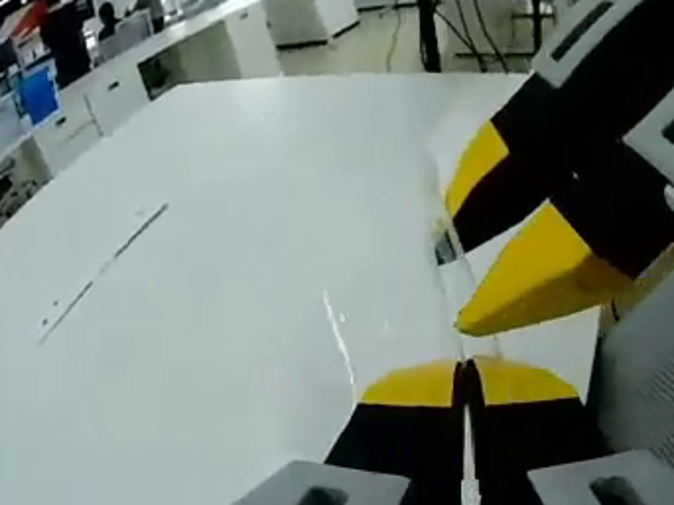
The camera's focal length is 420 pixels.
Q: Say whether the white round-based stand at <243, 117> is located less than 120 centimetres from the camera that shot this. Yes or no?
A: Can't see any white round-based stand
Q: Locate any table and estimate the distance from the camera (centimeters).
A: <190, 263>, 49 centimetres
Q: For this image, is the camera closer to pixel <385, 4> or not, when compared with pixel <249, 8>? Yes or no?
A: No
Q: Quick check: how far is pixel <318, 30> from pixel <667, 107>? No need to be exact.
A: 457 centimetres
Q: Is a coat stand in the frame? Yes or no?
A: No
